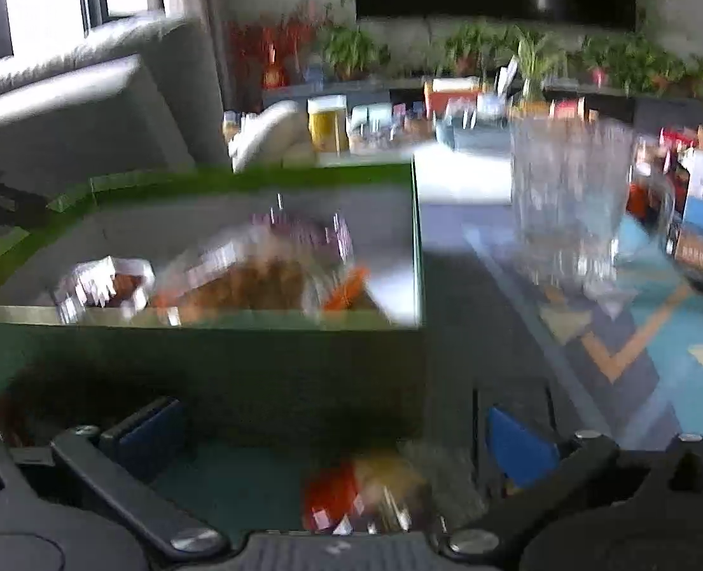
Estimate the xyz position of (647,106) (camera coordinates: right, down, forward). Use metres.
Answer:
(1.619, -0.971, 2.067)

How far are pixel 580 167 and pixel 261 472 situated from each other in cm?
23.2

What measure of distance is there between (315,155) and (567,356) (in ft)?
2.82

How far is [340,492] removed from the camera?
144 mm

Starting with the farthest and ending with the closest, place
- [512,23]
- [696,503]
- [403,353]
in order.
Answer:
[512,23] > [403,353] > [696,503]

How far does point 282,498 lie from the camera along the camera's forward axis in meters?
0.17

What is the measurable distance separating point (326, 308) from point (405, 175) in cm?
16.7

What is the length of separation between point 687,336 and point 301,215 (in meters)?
0.28

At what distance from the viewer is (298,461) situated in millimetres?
185

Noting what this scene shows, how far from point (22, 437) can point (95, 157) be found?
1.730 feet

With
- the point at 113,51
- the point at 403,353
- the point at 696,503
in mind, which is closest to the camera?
the point at 696,503

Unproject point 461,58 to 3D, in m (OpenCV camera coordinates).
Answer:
(0.565, -1.149, 2.161)

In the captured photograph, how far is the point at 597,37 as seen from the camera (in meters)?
2.08

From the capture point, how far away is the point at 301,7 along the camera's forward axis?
2.22m

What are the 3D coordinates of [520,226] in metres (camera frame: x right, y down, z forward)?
(0.109, -0.038, 0.290)

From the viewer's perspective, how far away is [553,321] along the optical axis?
0.26 metres

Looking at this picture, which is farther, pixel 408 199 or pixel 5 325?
pixel 408 199

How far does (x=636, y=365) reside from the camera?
0.21 m

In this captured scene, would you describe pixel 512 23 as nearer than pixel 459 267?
No

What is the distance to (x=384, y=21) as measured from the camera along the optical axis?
2245 mm

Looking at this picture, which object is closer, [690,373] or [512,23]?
[690,373]

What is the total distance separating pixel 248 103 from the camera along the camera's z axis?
2.44 m

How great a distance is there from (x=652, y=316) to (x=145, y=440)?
0.28 metres
